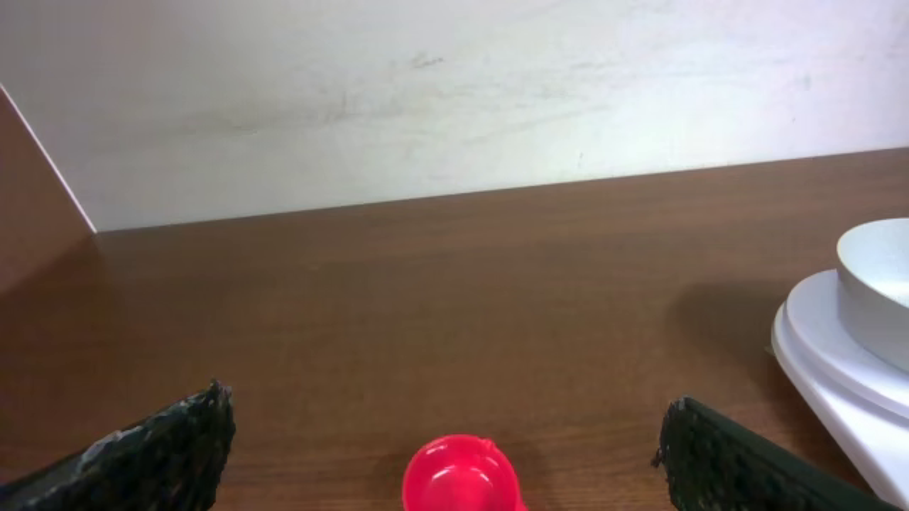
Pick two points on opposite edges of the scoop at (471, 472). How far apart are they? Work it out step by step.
True size: about 5.6 cm
Endpoints: (405, 472), (514, 472)
Size in pixels = 514 - 405 = 109 px
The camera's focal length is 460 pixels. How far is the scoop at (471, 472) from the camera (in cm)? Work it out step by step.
Distance = focal length * true size / size in pixels = 460 * 5.6 / 109 = 23.6 cm
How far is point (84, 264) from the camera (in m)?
0.570
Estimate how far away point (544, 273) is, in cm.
43.7
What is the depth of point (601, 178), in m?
0.612
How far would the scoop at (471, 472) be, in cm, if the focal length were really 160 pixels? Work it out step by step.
Distance = focal length * true size / size in pixels = 160 * 5.6 / 109 = 8.2 cm
